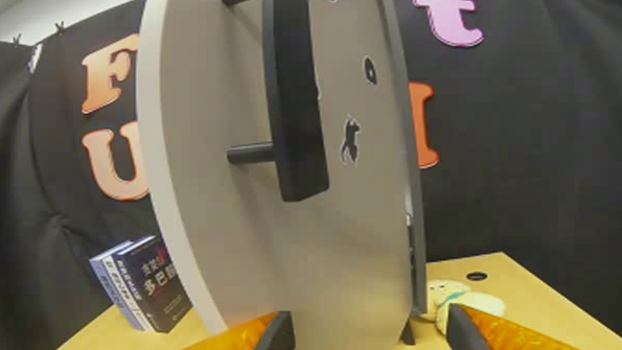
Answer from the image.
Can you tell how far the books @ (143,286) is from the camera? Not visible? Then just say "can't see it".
~66.1 cm

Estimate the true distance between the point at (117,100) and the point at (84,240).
~57.4 cm

